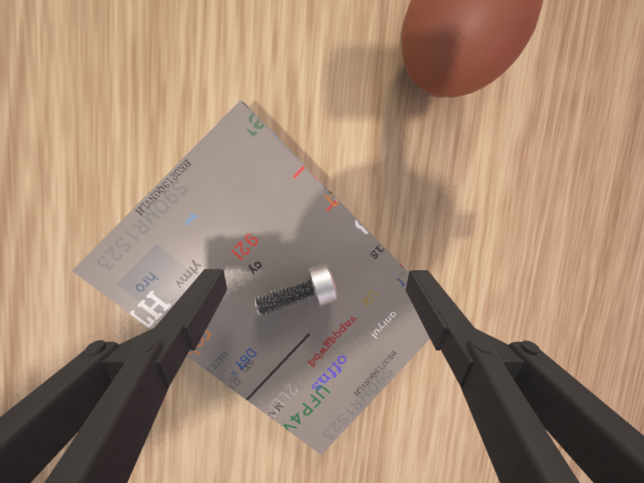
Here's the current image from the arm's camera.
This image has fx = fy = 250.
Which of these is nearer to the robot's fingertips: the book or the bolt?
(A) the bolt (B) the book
(A)
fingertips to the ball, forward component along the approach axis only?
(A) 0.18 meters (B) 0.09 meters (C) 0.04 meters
(C)
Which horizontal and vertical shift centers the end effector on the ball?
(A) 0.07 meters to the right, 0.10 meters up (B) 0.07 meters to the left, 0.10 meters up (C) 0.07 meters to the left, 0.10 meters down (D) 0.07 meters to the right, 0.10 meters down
(A)
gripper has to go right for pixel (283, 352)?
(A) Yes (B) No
(B)
